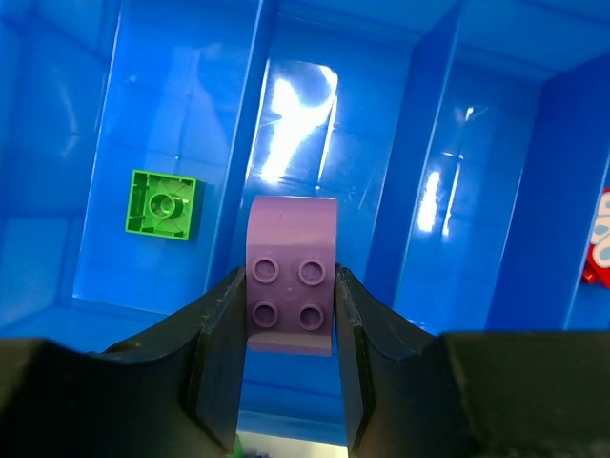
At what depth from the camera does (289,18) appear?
7.82 inches

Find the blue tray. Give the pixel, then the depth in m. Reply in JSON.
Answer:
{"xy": [419, 143], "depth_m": 0.169}

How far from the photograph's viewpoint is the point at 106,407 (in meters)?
0.048

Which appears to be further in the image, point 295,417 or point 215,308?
point 295,417

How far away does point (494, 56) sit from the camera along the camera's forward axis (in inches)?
7.67

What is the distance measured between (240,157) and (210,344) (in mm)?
127

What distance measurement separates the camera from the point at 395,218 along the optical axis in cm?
18.7

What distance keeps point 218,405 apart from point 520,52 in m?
0.208

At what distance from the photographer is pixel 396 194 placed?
192 mm

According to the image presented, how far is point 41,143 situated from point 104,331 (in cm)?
9.0

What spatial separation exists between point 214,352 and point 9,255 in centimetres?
12.0

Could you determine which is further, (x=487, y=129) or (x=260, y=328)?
(x=487, y=129)

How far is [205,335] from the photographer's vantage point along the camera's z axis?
0.082 metres

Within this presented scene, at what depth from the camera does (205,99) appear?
8.01 inches

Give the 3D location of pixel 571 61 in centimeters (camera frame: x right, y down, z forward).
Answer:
(13.2, -8.4, 18.5)

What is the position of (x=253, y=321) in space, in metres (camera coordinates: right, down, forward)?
(-0.020, 0.033, 0.135)

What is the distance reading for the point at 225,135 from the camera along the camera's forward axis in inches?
8.10

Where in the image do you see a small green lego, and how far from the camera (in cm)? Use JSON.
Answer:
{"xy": [162, 203], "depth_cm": 19.1}

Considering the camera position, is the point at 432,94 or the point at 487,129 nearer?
the point at 432,94

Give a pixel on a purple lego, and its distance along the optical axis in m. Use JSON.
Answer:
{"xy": [291, 277], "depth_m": 0.133}
